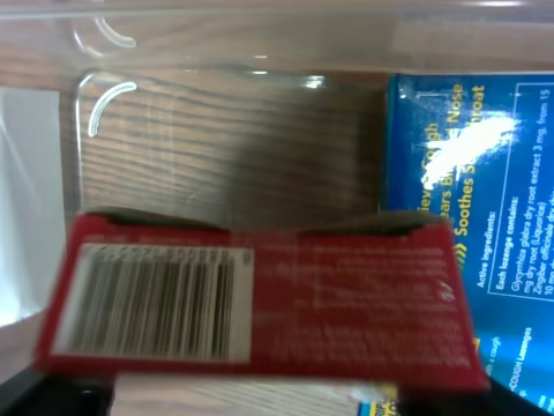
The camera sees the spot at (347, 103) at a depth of 0.138 m.
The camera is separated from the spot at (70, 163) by 0.162 m.
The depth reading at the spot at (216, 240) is 0.067 m.
